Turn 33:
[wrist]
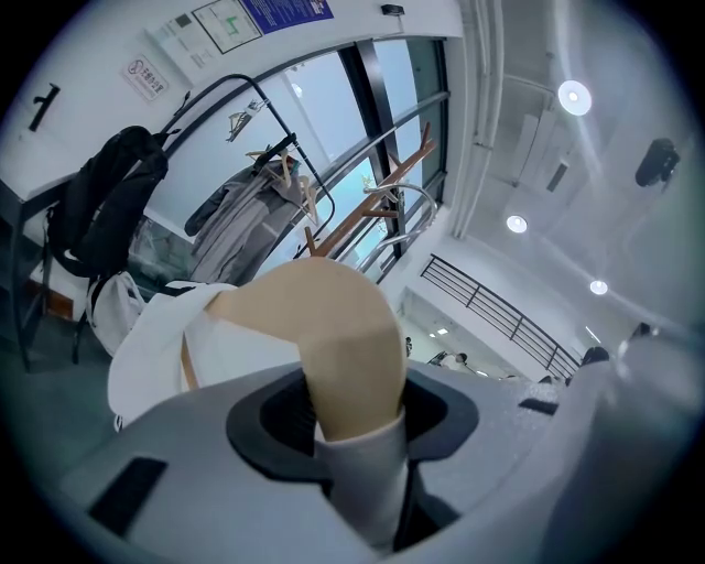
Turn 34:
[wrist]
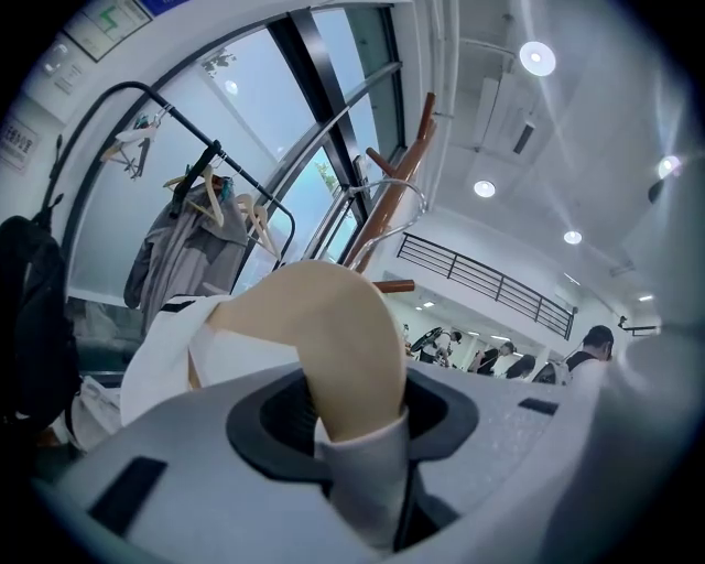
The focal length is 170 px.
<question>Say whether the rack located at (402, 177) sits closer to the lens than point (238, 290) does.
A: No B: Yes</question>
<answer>B: Yes</answer>
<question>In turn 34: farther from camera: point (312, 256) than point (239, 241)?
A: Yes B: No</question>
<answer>A: Yes</answer>
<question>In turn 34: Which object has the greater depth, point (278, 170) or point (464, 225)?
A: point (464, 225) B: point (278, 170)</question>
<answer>A: point (464, 225)</answer>
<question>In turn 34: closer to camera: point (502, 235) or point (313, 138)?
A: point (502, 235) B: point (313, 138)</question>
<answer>B: point (313, 138)</answer>
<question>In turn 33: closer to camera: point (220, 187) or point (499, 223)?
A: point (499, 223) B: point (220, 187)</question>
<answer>B: point (220, 187)</answer>
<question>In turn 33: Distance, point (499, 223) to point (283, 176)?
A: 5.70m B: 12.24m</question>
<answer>A: 5.70m</answer>
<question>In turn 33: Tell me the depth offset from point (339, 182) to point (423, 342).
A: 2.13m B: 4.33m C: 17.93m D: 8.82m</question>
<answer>B: 4.33m</answer>
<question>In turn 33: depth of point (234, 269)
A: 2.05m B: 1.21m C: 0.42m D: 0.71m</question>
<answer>D: 0.71m</answer>
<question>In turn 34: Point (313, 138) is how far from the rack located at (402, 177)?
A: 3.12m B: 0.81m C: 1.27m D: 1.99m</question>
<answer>C: 1.27m</answer>
